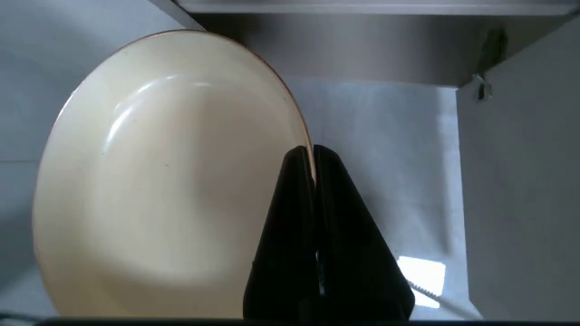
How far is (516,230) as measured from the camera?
1.242 ft

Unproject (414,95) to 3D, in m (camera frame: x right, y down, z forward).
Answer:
(0.287, -0.152, 0.676)

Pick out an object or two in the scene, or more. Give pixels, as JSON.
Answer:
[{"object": "shallower bowl", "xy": [173, 172]}]

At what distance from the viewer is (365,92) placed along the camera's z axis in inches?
27.55

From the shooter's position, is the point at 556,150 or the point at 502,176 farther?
the point at 502,176

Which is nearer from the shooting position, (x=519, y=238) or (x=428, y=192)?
(x=519, y=238)

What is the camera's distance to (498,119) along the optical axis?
404 millimetres

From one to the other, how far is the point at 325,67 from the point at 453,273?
1.820ft

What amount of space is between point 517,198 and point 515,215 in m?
0.023

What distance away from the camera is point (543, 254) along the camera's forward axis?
0.329 m

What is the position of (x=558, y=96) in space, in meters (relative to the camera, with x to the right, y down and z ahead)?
(0.269, -0.066, 0.294)

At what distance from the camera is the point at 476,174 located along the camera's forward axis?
18.72 inches

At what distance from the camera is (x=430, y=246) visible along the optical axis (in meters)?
0.692

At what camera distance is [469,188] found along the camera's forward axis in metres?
0.505

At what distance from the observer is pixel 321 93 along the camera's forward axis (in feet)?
2.370

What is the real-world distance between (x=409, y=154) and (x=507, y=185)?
0.300 meters

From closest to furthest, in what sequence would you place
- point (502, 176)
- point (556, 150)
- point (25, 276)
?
point (556, 150), point (502, 176), point (25, 276)

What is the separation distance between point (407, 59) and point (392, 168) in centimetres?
25.7
